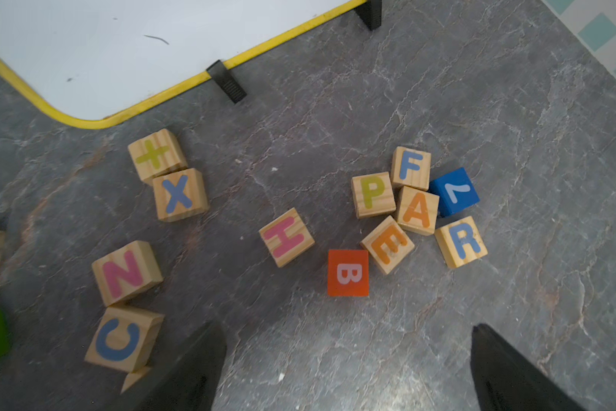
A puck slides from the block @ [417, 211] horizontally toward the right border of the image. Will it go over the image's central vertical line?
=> No
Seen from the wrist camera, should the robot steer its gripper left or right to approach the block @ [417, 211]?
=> Right
